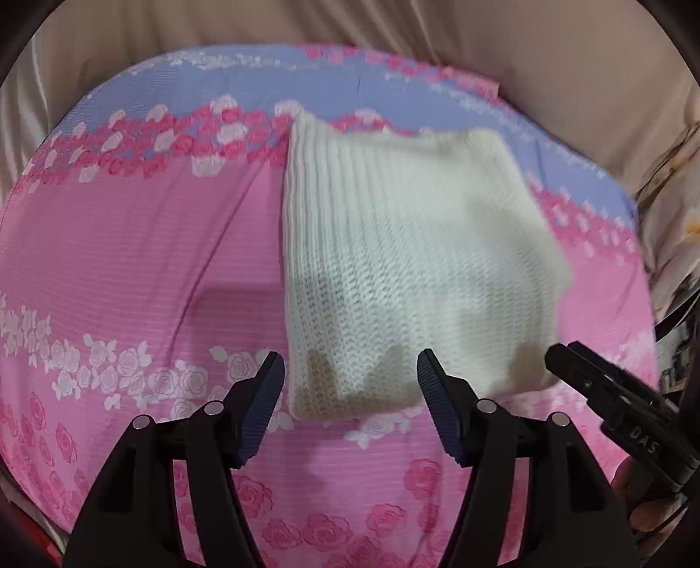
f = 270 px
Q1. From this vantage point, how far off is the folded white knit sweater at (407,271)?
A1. 15.9 cm

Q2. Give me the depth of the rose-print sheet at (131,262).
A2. 16.8 cm

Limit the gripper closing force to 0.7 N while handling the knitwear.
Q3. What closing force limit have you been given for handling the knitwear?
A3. 0.7 N

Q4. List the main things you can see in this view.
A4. A folded white knit garment, a pink and blue rose-patterned sheet, plain beige fabric behind it, and black gripper parts.

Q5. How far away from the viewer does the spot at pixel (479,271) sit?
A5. 16.6 cm

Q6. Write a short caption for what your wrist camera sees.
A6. A folded white knit garment lies on a pink and blue floral sheet in front of a black gripper.

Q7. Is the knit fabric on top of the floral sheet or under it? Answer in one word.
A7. On

